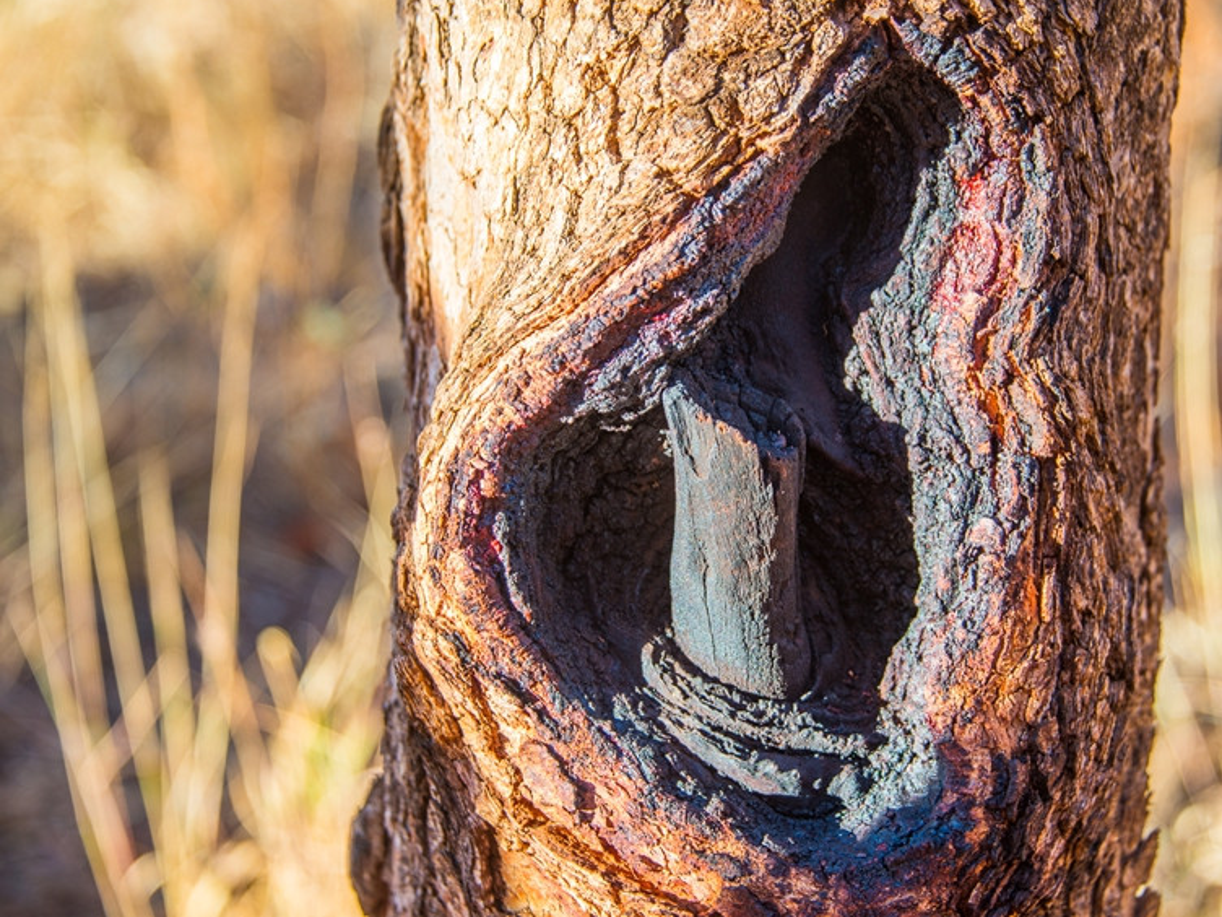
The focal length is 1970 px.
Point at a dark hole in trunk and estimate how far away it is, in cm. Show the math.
Pixel: (837, 480)
Edge pixels: (681, 740), (909, 70)
Span in pixels = sqrt((909 - 681)**2 + (740 - 70)**2) = 708 px
True span ~ 19.2 cm
Depth = focal length * true span / span in pixels = 1970 * 19.2 / 708 = 53.4 cm
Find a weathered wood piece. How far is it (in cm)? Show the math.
Pixel: (736, 538)
Edge pixels: (723, 392), (753, 691)
Span in pixels = sqrt((753 - 723)**2 + (691 - 392)**2) = 301 px
True span ~ 7.9 cm
Depth = focal length * true span / span in pixels = 1970 * 7.9 / 301 = 51.7 cm
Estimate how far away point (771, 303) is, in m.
0.538
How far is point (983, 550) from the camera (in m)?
0.512
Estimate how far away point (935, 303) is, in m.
0.519
